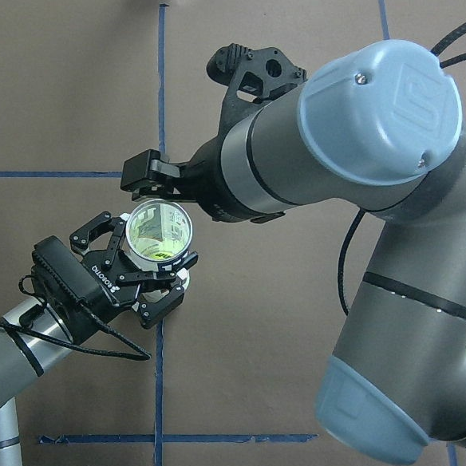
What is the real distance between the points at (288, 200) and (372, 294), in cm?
8.4
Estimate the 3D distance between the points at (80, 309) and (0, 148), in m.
0.483
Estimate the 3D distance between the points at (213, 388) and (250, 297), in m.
0.142
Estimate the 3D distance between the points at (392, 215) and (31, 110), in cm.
72.2
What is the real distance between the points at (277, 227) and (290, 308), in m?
0.130
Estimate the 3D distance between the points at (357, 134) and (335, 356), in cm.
15.9
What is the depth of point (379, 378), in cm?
34.6
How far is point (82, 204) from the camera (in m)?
0.881
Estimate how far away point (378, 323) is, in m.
0.352
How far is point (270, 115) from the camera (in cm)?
36.6
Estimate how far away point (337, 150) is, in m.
0.309
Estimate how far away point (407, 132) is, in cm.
29.0
